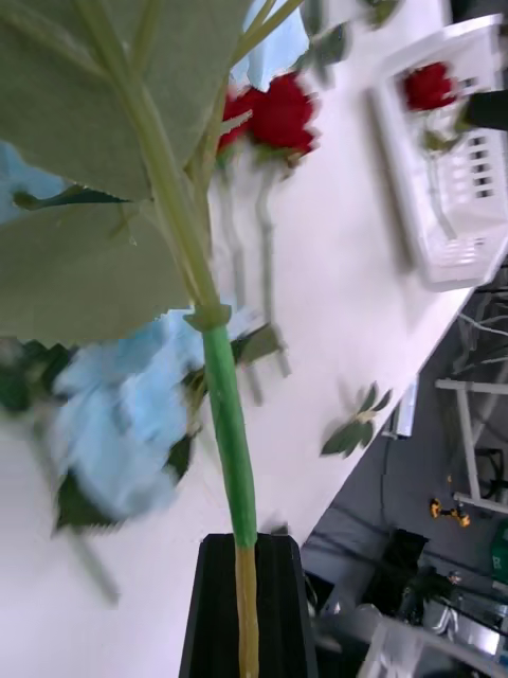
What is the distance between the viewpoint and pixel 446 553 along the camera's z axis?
295.1 cm

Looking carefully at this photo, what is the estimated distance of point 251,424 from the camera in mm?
442

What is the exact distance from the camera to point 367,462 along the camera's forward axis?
2.115 m

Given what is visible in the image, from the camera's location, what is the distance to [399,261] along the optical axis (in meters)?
0.691

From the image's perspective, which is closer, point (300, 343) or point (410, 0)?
point (300, 343)

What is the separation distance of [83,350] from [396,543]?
2.540 metres

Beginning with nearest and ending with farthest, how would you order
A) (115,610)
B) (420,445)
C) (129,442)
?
(129,442) < (115,610) < (420,445)

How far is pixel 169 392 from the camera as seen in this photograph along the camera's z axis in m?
0.252

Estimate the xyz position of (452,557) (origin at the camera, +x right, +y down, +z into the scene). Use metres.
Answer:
(1.485, 1.620, 3.042)

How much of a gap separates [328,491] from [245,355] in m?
0.306

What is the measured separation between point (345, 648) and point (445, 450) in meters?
2.679

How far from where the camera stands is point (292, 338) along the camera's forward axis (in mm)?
490

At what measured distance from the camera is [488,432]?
10.743 ft

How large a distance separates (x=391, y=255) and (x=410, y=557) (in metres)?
2.170

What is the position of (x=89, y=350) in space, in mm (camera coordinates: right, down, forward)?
(-105, 7, 269)

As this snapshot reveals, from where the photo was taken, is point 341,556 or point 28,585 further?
point 341,556

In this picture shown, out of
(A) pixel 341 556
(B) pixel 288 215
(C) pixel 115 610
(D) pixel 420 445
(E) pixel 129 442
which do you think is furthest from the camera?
(D) pixel 420 445

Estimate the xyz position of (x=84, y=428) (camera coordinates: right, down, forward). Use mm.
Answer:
(-103, 55, 255)

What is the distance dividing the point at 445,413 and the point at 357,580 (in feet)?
4.361

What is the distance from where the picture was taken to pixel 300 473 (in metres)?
0.506

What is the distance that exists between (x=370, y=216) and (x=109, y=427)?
20.15 inches

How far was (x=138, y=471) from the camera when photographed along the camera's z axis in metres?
0.245
